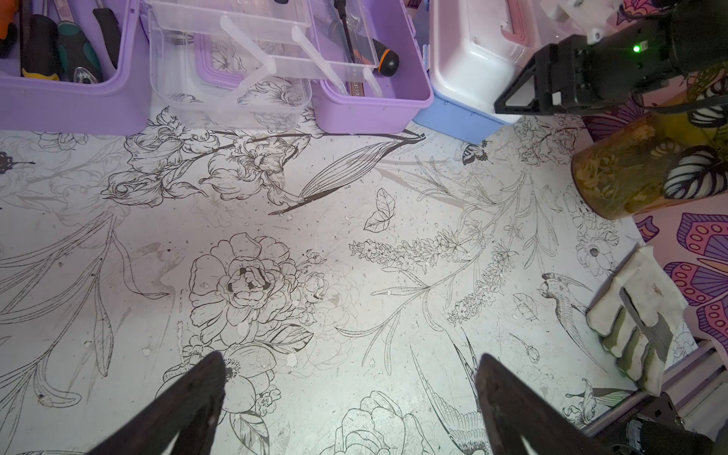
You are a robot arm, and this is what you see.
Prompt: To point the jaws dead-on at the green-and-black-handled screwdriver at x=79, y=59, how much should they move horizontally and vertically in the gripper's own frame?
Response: left 28.4cm; up 11.1cm

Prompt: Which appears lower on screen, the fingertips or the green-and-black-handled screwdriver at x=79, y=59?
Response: the fingertips

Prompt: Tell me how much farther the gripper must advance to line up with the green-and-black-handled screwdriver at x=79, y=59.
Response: approx. 24.7cm

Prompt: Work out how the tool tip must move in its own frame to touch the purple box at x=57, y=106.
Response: left 26.0cm; up 7.3cm; forward 18.1cm

